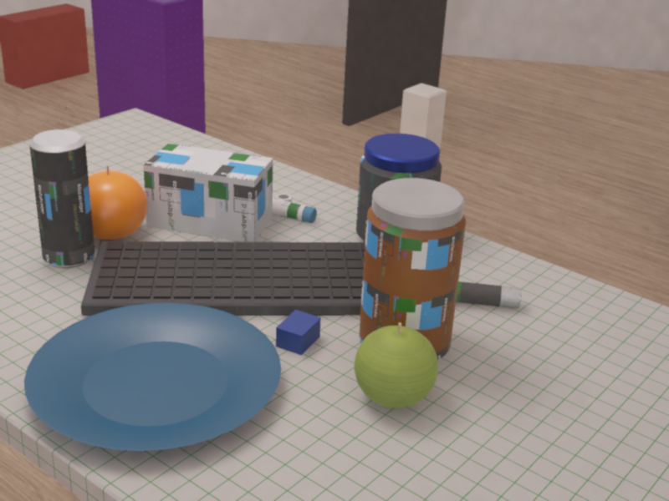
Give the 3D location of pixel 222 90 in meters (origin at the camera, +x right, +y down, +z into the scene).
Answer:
(-0.458, -0.652, 3.816)

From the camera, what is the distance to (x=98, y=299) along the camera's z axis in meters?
0.883

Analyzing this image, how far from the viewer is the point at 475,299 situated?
0.923 meters

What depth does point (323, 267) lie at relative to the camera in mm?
952

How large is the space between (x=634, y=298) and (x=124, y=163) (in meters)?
0.649

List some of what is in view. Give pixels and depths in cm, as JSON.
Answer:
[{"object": "plate", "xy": [152, 377], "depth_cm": 79.6}, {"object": "battery", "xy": [488, 295], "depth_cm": 92.1}]

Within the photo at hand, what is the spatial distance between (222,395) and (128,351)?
0.106 m

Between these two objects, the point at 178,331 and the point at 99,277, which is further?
the point at 99,277

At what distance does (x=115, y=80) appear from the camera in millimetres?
2630

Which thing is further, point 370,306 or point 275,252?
point 275,252

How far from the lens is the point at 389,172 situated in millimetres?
982

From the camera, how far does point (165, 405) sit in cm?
76.2

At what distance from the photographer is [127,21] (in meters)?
2.510

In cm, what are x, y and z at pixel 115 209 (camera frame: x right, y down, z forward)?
(-22.8, -4.3, 97.8)

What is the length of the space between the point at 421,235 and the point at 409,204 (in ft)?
0.099

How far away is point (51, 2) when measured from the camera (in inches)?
178.15

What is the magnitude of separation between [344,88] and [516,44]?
127.0 cm

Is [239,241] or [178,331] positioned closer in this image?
[178,331]
